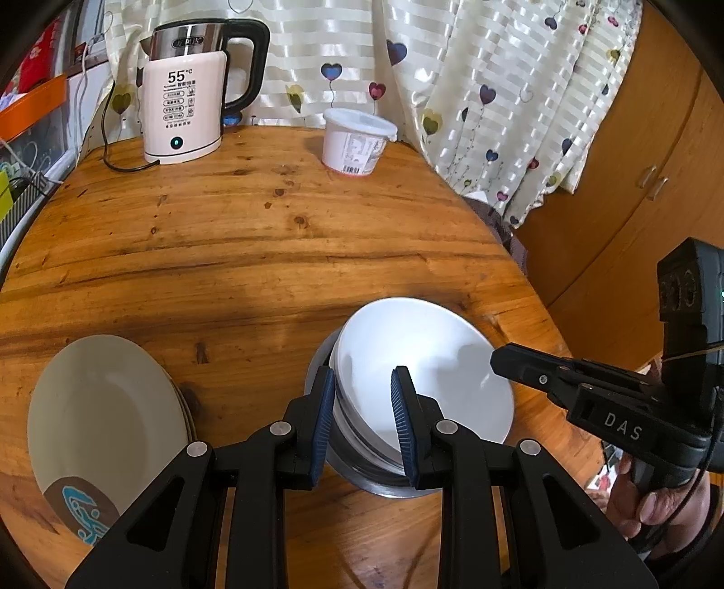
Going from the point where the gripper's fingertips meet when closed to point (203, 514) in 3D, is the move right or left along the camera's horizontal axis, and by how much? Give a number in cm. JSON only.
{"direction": "left", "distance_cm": 3.8}

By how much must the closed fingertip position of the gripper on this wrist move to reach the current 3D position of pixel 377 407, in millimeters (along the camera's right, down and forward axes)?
(9, 16, 0)

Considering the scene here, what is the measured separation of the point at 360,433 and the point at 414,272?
0.719 feet

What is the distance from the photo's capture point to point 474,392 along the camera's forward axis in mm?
154

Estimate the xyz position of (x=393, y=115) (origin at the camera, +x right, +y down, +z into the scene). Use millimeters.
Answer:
(83, -463, 568)

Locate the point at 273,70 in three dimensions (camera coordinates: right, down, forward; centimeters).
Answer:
(-17.2, -46.4, 39.0)

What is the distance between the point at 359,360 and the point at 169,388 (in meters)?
0.12

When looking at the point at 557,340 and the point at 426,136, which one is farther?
the point at 426,136

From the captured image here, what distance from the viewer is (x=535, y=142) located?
65.4 centimetres

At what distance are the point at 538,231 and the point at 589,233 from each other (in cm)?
22.0

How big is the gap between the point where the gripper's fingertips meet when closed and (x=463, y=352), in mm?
81

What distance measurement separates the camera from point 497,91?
57.1 cm

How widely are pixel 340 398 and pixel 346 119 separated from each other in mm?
384

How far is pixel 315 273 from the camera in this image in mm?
265

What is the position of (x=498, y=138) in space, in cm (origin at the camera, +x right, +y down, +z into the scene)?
(45.3, -53.8, 70.9)

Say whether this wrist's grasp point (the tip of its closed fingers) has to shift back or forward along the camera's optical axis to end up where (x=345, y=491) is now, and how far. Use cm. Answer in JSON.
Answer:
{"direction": "forward", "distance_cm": 2.8}

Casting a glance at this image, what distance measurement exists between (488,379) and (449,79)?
681mm

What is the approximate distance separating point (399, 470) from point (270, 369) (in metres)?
0.12

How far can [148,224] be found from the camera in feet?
0.79

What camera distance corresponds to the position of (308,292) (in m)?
0.25

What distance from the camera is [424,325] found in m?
0.18

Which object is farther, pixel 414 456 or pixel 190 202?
pixel 190 202

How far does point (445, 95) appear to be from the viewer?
0.52 metres

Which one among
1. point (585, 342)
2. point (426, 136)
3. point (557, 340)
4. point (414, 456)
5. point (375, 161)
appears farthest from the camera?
point (585, 342)

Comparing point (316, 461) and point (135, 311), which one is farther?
point (135, 311)

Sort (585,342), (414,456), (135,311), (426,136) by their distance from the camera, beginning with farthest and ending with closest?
(585,342), (426,136), (135,311), (414,456)

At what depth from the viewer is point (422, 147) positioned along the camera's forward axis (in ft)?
1.87
